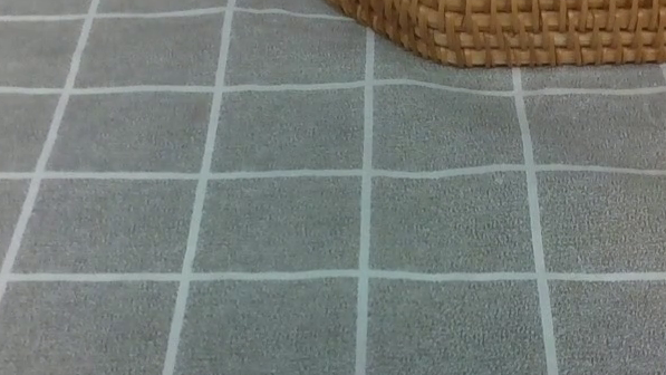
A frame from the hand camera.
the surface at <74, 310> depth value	265 millimeters
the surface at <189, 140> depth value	310 millimeters
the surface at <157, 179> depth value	298 millimeters
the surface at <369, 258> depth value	272 millimeters
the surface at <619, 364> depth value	244 millimeters
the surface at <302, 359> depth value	250 millimeters
